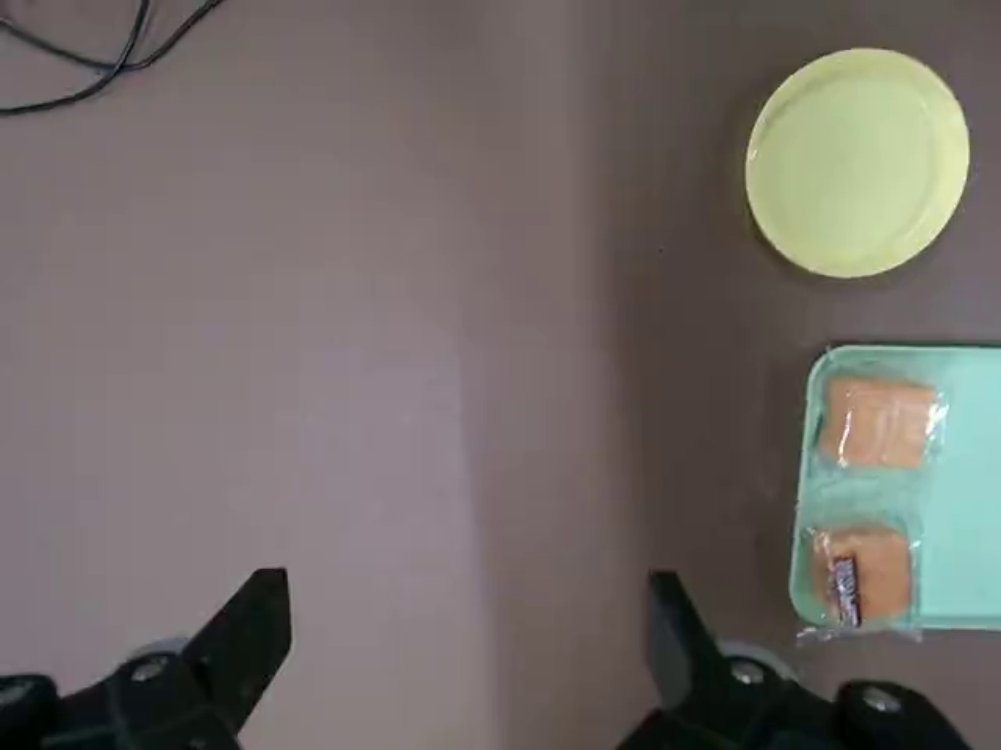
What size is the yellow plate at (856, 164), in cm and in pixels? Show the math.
Real size ≈ 18.3 cm
Edges: (781, 86), (932, 238)
Size in pixels = sqrt((932 - 781)^2 + (238 - 86)^2) = 214 px
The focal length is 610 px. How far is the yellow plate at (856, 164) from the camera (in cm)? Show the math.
Distance = focal length * real size / size in pixels = 610 * 18.3 / 214 = 52.2 cm
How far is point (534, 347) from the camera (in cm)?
55.3
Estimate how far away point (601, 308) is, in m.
0.55
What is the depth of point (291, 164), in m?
0.54
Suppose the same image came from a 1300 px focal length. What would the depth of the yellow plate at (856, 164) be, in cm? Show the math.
Distance = focal length * real size / size in pixels = 1300 * 18.3 / 214 = 111.2 cm
